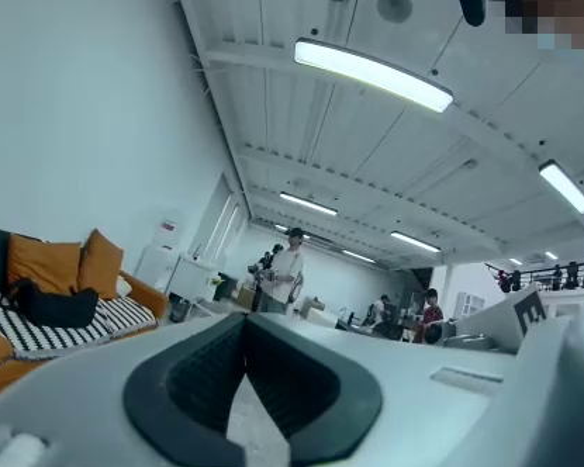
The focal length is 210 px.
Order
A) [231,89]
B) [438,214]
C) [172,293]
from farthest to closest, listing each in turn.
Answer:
[438,214] > [172,293] > [231,89]

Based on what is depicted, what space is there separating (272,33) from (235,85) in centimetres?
85.8

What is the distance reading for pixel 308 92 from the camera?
196.4cm

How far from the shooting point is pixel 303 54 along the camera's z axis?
1221 millimetres

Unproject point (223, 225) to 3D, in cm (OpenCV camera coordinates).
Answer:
(-149.5, -15.7, 445.7)

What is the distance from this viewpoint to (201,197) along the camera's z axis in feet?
9.96

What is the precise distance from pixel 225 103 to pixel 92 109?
1730 millimetres

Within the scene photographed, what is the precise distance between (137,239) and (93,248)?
26.19 inches

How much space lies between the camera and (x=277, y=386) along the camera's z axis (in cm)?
8.7

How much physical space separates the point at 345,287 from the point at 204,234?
140.89 inches

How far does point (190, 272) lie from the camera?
2.88 meters

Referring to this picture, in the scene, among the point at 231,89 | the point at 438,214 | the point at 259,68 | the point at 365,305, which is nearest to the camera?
the point at 259,68

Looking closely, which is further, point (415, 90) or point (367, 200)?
point (367, 200)

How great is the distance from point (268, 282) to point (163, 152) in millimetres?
1862

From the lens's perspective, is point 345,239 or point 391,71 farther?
point 345,239

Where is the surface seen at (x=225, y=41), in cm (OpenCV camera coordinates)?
(-54.4, -184.0, 148.6)

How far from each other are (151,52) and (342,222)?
15.373 ft

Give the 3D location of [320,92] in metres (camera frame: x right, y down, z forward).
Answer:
(0.344, -1.434, 1.935)

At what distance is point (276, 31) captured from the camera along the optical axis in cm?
134.5

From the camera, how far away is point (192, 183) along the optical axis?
257.0 cm

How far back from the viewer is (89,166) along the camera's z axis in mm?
986

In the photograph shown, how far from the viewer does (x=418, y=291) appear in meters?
5.47
